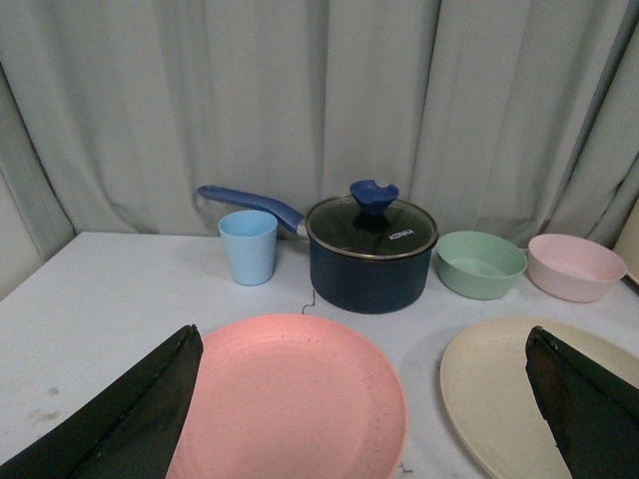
What's the 3D distance the pink plate @ (290, 398) to pixel (153, 82) in cm? No need to be exact. Answer in a sentence.
Answer:
The vector from the pink plate @ (290, 398) to pixel (153, 82) has a length of 41 cm.
is the pink plate @ (290, 398) nearer to camera compared to pixel (531, 166)
Answer:
yes
Estimate depth: pixel (153, 82). (in cm) No need to be exact. Answer in a sentence.
Answer:
The z-distance from the camera to pixel (153, 82) is 49 cm.
Which object has the greater depth, pixel (403, 334) or pixel (537, 244)? Answer in a sentence.
Answer:
Of pixel (403, 334) and pixel (537, 244), the camera is farther from pixel (537, 244).
how far between pixel (531, 166) and pixel (359, 58)
(in cm) No need to be exact. Answer in a sentence.
Answer:
Going straight from pixel (531, 166) to pixel (359, 58) covers 29 cm.
What's the camera depth reading for pixel (196, 92) in cm? No need to be exact. Answer in a sentence.
Answer:
From the look of it, pixel (196, 92) is 52 cm from the camera.
